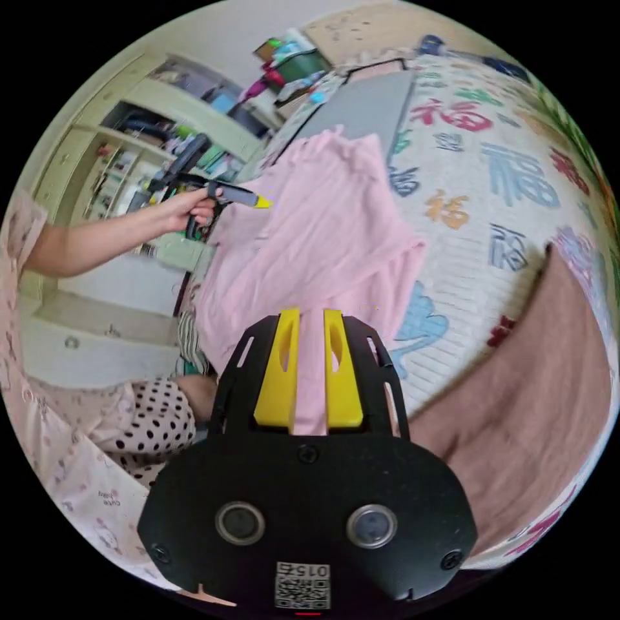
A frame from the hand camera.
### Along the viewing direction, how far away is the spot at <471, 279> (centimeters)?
21.7 cm

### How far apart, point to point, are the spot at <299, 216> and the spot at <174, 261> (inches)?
123.7 in

